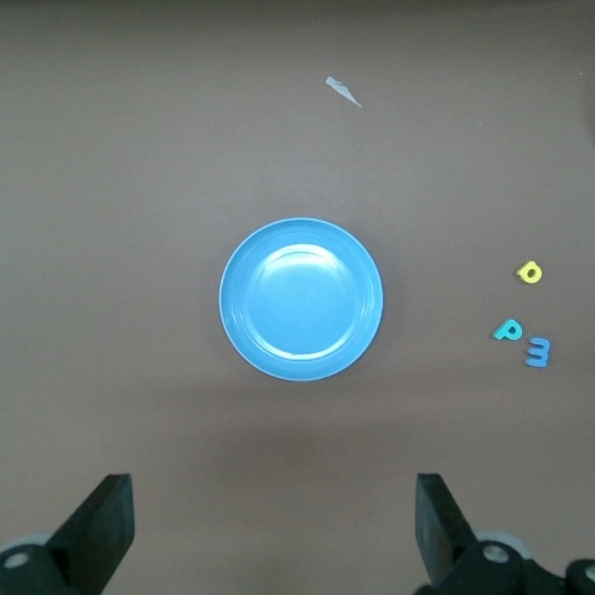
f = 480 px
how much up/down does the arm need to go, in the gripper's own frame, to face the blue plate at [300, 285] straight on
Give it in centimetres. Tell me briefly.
Looks like 4.5 centimetres up.
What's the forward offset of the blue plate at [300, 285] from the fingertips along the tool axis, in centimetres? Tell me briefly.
Something like 43.7 centimetres.
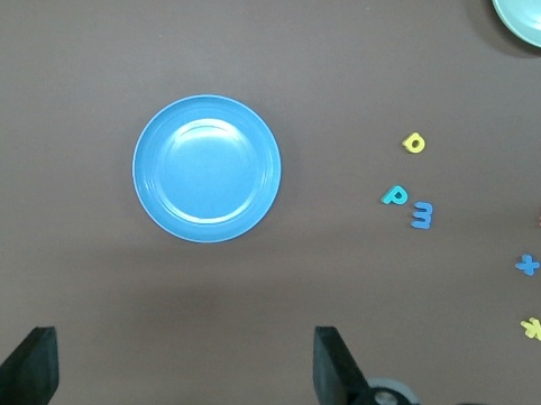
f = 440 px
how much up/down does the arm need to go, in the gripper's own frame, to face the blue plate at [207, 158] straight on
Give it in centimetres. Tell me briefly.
Looks like 4.2 centimetres up.
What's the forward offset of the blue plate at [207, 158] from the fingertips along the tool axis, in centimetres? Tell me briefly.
Something like 43.7 centimetres.
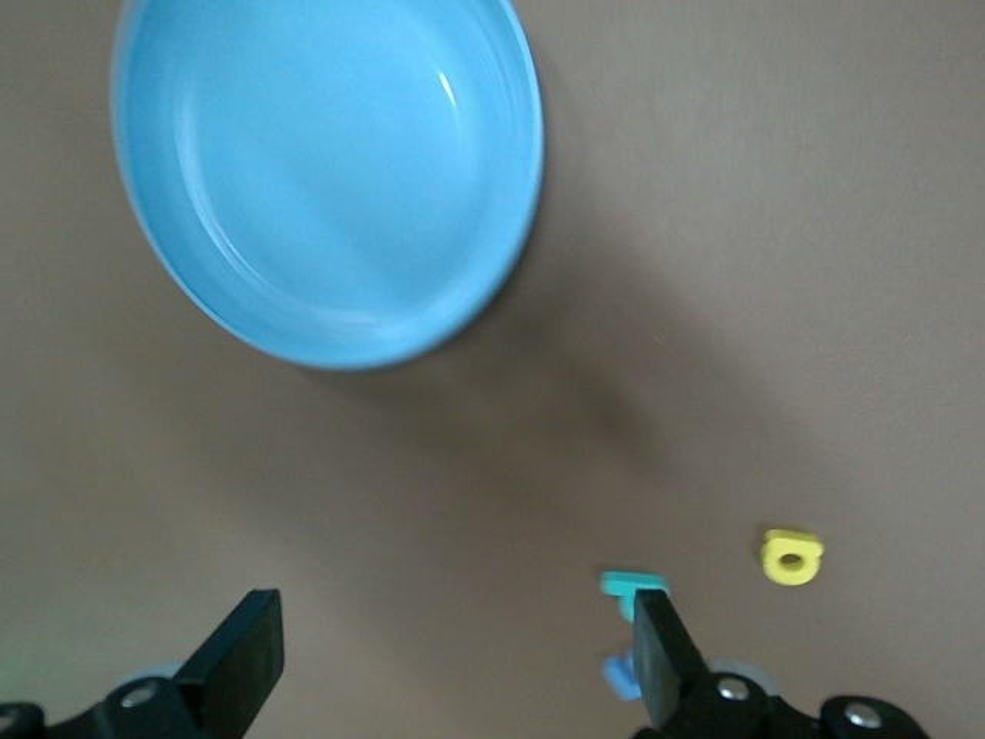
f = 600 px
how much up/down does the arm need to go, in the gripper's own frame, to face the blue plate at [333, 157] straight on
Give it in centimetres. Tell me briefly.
Looks like 15.2 centimetres up.
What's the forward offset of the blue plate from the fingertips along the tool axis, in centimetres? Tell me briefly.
Something like 12.2 centimetres.
